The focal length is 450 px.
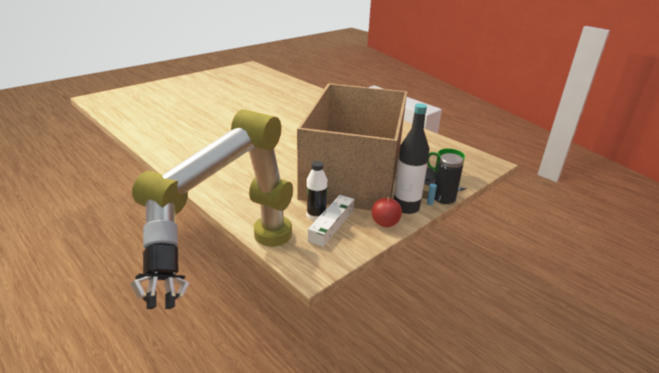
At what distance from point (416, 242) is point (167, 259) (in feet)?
6.122

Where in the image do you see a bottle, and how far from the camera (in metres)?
(413,164), 1.164 metres

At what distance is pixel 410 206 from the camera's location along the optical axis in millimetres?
1231

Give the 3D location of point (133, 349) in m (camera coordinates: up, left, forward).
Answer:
(-0.667, 0.804, 1.850)

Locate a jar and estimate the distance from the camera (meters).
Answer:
(448,178), 1.241 meters

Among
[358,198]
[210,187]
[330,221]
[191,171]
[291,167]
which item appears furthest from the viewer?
[291,167]

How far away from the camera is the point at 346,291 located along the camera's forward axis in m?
2.170

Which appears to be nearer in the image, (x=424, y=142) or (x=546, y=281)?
(x=424, y=142)

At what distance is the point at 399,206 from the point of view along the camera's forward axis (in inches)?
45.79

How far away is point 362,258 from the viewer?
3.534ft

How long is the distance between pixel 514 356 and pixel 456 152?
3.335 feet

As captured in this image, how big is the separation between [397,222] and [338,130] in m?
0.509

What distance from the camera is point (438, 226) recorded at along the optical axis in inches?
104.41

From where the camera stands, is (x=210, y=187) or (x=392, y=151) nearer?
(x=392, y=151)

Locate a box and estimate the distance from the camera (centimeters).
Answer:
(330, 221), 113.7 centimeters

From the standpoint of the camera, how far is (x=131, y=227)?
2.549 metres

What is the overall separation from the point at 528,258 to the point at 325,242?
1722 millimetres

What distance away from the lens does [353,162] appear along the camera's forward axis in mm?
1188

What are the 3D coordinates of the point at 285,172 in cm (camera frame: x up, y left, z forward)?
(4.3, 13.8, 141.6)

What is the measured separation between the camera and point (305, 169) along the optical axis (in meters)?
1.229
